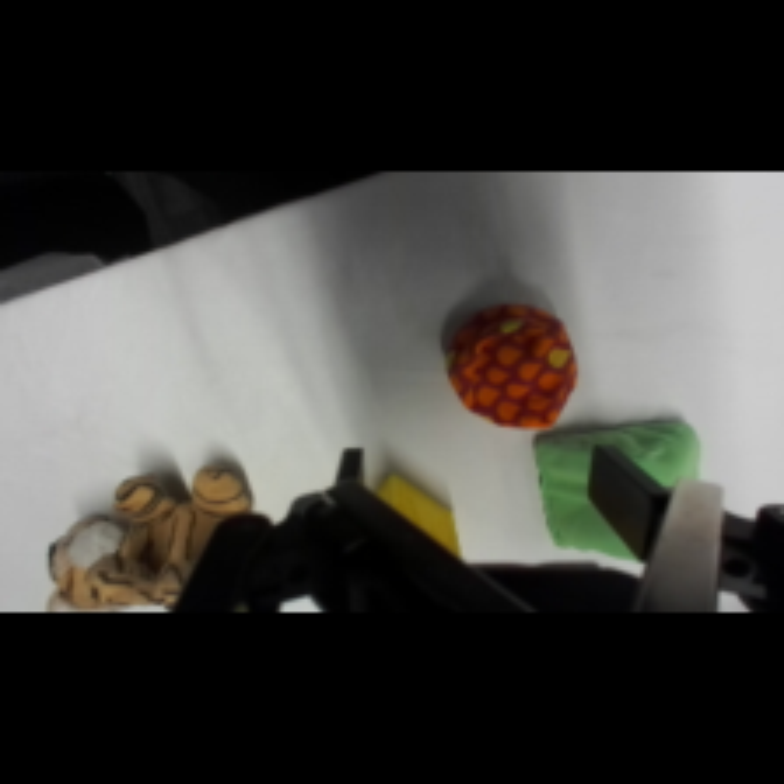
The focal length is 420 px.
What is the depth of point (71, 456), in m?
0.299
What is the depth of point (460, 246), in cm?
25.5
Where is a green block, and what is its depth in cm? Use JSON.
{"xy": [565, 491], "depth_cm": 27.7}
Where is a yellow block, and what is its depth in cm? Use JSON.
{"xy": [421, 509], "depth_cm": 28.3}
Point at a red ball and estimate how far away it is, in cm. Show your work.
Pixel: (512, 365)
Edge pixels: (449, 367), (575, 367)
Span in pixels = 575 - 449 = 126 px
Physical span ≈ 6.9 cm
Depth = focal length × physical span / span in pixels = 420 × 6.9 / 126 = 23.0 cm
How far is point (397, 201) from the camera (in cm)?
25.0
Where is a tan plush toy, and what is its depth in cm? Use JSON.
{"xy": [148, 533], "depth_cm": 27.8}
